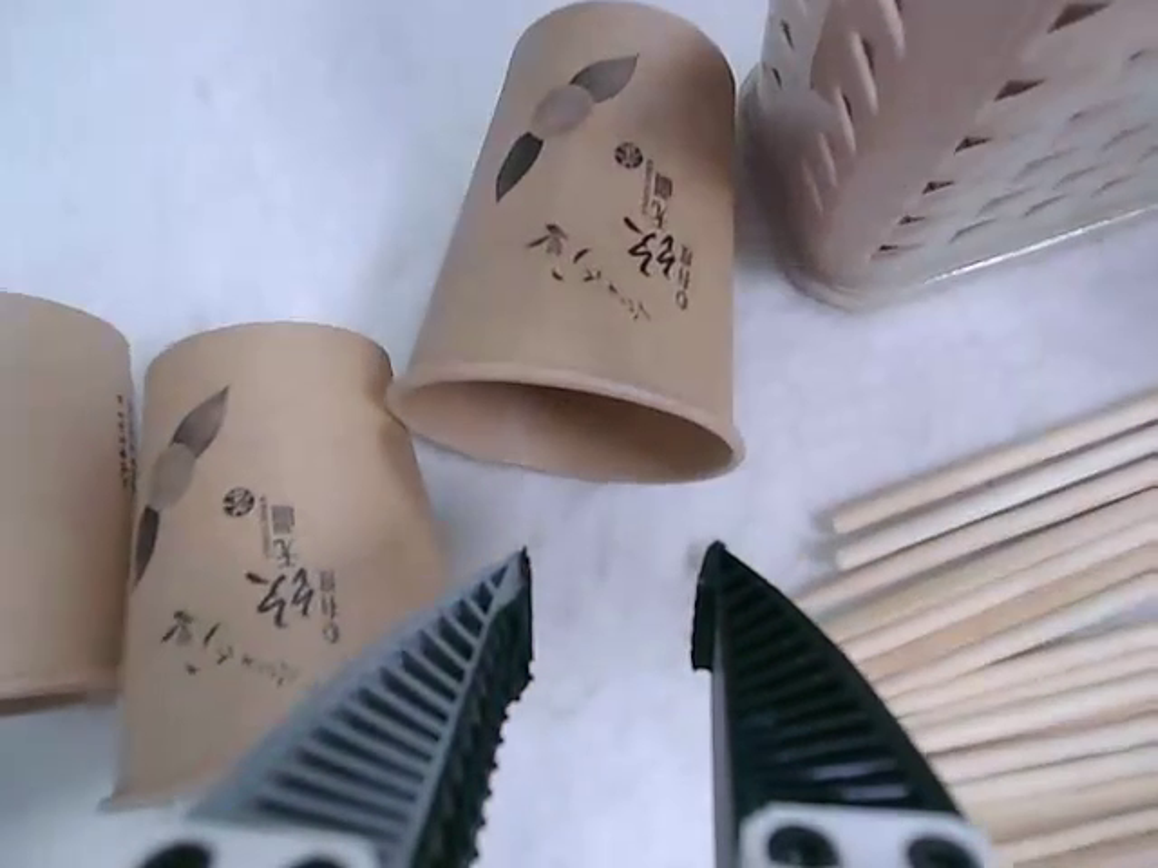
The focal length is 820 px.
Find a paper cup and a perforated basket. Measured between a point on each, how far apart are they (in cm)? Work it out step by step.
Paper cup: at (572, 357), depth ≈ 13.6 cm
Perforated basket: at (934, 140), depth ≈ 12.9 cm
Difference across the image ≈ 6.6 cm
Depth difference = 13.6 − 12.9 = 0.7 cm
Distance = √(difference across the image² + depth difference²) = √(6.6² + 0.7²) = 6.6 cm
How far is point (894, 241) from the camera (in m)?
0.168
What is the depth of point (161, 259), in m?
0.227
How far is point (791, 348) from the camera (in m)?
0.204
